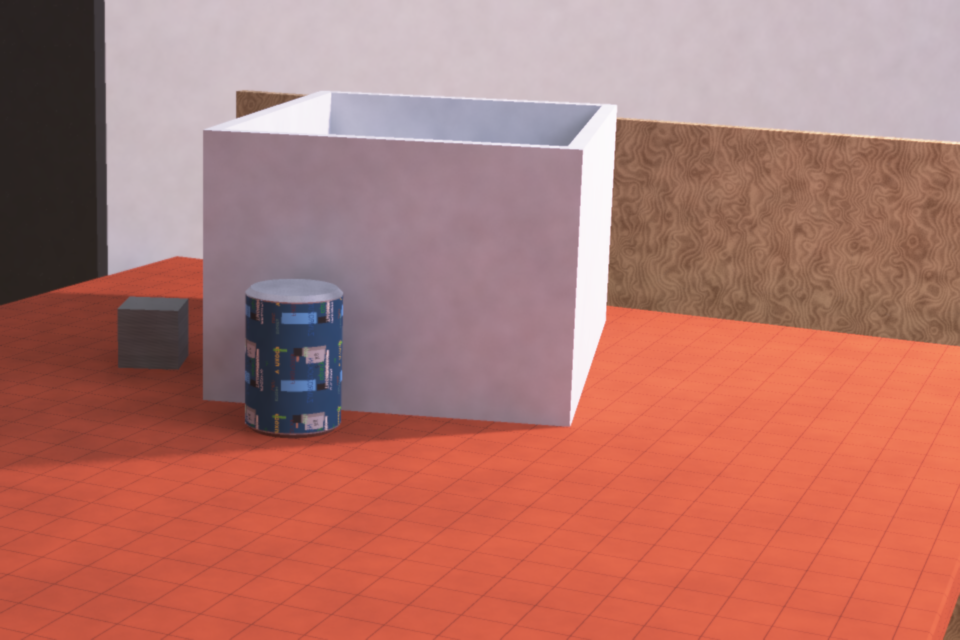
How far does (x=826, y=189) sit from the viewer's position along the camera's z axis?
1.838 meters

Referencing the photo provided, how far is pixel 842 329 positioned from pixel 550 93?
3.390 m

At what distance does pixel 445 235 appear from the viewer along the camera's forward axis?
4.312ft

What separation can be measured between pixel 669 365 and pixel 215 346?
42.9cm

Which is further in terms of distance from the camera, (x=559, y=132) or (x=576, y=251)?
(x=559, y=132)

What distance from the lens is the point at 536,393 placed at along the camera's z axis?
1331mm

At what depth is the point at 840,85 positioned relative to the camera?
221.34 inches

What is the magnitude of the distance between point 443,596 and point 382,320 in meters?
0.399

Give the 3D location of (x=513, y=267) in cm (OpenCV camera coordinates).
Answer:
(2.6, -4.1, 131.2)

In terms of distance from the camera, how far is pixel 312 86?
190.64 inches

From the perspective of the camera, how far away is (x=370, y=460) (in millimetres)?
1227

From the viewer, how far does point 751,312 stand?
189.6cm

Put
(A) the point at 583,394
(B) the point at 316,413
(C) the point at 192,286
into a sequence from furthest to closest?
(C) the point at 192,286
(A) the point at 583,394
(B) the point at 316,413

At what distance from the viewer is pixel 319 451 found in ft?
4.081

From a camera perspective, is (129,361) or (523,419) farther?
(129,361)

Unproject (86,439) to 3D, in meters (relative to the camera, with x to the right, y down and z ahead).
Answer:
(-0.293, 0.089, 1.253)

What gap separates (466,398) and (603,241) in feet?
1.067
